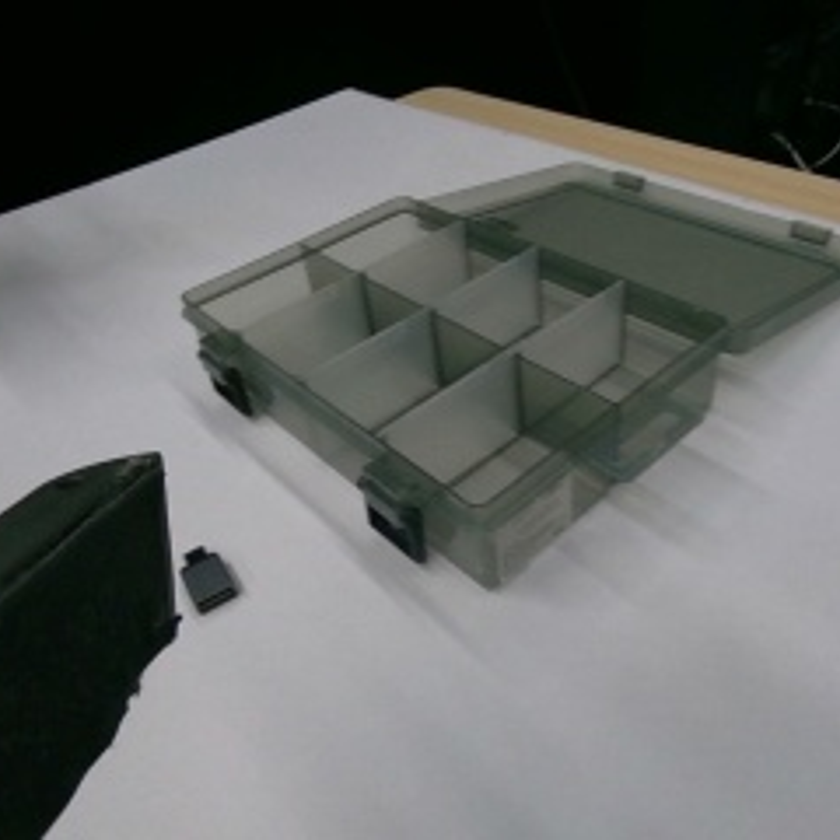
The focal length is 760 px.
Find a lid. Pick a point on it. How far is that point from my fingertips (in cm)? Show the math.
Where the fingertips would meet: at (524, 464), depth ≈ 11.2 cm
Lid: at (757, 267), depth ≈ 37.4 cm
Ahead = object depth − fingertip depth = 37.4 − 11.2 = 26.2 cm
Right of the fingertips ≈ 13.6 cm
Down from the fingertips ≈ -8.1 cm
Distance = √(ahead² + right² + down²) = √(26.2² + 13.6² + (-8.1)²) = 30.6 cm
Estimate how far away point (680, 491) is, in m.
0.272
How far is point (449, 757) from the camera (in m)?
0.207
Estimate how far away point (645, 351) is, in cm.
31.9
